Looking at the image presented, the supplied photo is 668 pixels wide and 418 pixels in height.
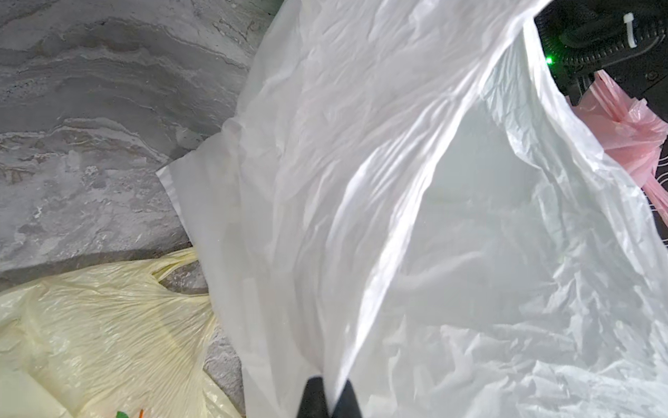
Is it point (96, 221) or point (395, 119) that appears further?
point (96, 221)

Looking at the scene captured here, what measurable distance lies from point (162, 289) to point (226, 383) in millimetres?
96

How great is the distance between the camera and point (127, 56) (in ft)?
1.117

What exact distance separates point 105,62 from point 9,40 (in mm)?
69

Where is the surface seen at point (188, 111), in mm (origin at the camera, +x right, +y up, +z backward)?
(-147, 93, -356)

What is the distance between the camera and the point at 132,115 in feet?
1.085

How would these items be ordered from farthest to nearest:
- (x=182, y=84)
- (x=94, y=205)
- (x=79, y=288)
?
1. (x=182, y=84)
2. (x=94, y=205)
3. (x=79, y=288)

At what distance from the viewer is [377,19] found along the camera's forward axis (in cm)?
11.1

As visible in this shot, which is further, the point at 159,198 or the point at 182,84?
the point at 182,84

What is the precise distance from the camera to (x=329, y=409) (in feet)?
0.265

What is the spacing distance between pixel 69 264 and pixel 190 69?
0.205m

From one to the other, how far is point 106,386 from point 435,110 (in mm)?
295

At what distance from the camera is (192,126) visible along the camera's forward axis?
355mm

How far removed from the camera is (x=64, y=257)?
0.931ft

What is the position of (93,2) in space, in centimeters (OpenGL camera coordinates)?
(-23.1, 18.6, -33.6)

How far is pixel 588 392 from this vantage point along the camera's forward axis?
163mm

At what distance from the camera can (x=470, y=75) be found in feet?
0.283
